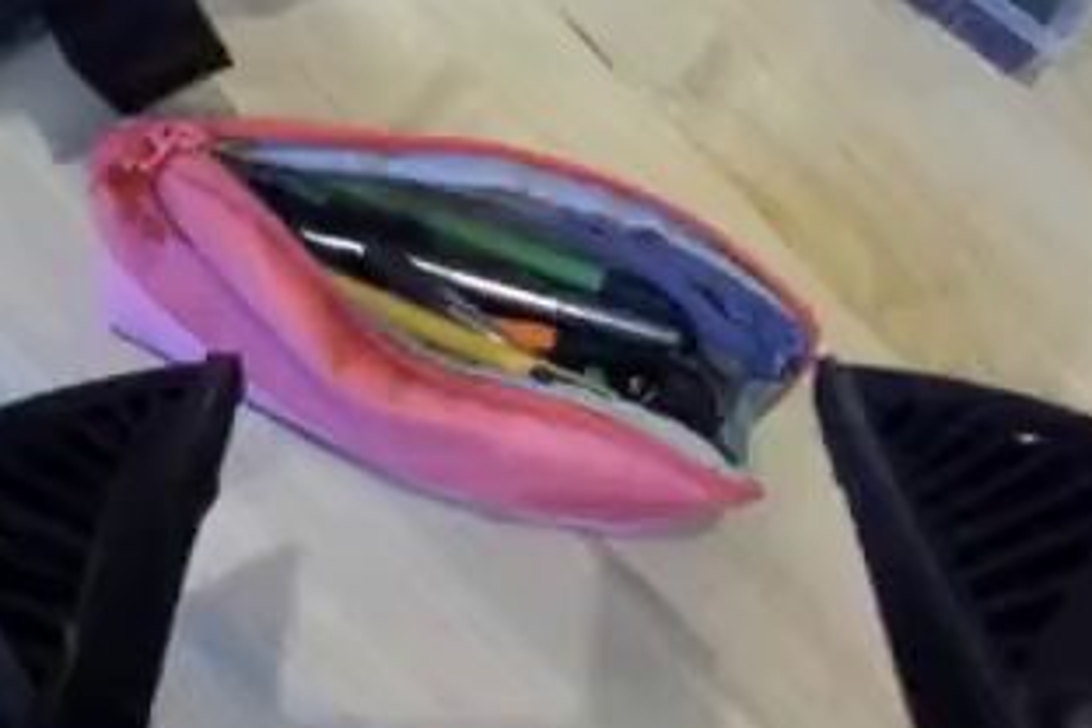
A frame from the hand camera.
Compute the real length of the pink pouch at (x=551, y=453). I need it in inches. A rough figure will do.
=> Somewhere around 9 in.
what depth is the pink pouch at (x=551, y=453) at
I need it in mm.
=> It's about 368 mm away.
